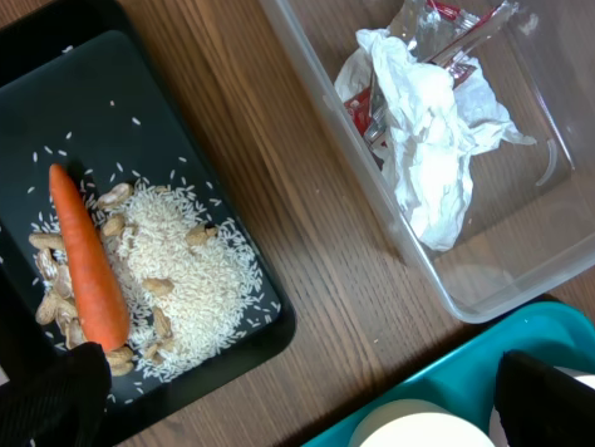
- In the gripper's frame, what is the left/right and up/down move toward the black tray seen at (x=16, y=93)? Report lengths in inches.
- The sideways and vertical offset from the gripper's axis to the black tray seen at (x=16, y=93) is 8.1 inches left and 1.1 inches up.
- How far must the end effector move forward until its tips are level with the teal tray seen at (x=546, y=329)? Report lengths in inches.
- Counting only the direction the gripper points, the teal tray seen at (x=546, y=329) is ahead of the jaw tips by 7.5 inches.
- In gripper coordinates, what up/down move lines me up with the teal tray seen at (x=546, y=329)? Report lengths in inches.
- The gripper's vertical error to the teal tray seen at (x=546, y=329), expressed in its own frame, is 6.1 inches down.
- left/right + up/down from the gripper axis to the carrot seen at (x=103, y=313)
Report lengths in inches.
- The alignment correction needed for the carrot seen at (x=103, y=313) in the gripper frame is 5.4 inches left and 4.2 inches down.
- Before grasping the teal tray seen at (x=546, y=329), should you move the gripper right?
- yes
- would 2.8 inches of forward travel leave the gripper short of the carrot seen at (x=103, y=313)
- yes
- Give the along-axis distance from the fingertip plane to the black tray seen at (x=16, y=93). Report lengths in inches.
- Depth-wise, along the approach, the black tray seen at (x=16, y=93) lies in front of the fingers by 9.0 inches.
